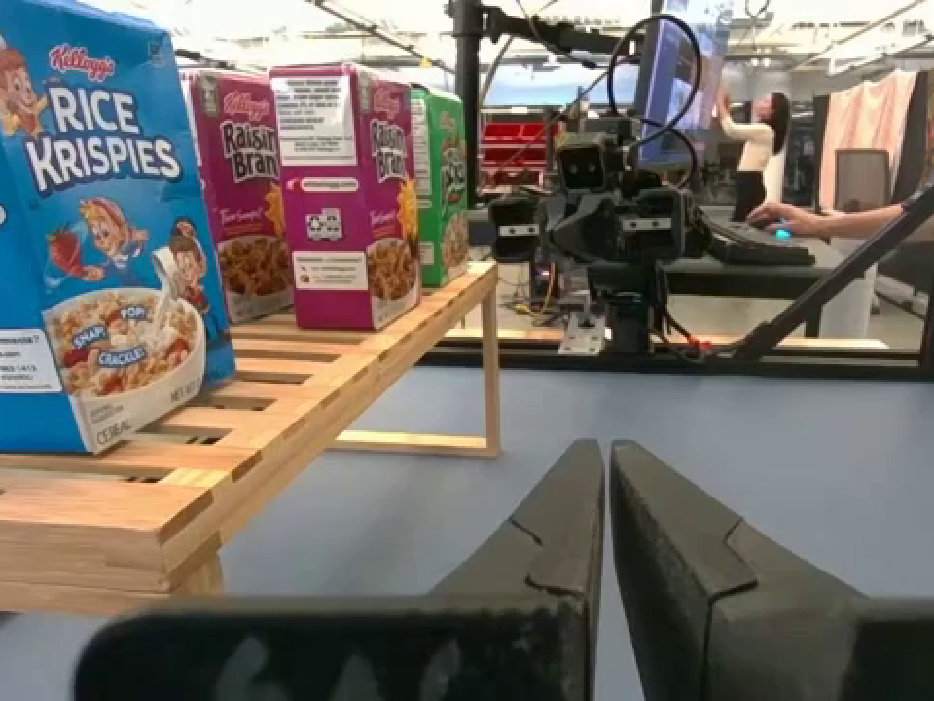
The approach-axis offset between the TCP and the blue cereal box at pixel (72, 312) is 2.6 inches.
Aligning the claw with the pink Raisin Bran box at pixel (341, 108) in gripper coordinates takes 4.0 inches left and 2.5 inches up.
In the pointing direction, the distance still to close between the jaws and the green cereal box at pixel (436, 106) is 12.6 inches.
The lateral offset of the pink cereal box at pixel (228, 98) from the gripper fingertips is 6.6 inches left.
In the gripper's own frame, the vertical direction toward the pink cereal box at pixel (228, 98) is up.
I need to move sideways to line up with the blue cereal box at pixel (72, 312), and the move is 5.5 inches left.
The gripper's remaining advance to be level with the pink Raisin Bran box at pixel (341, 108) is 7.8 inches.
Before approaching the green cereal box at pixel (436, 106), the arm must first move 3.1 inches left and 2.7 inches up.
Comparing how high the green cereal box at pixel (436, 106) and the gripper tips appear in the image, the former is higher.
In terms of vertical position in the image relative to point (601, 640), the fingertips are further up.
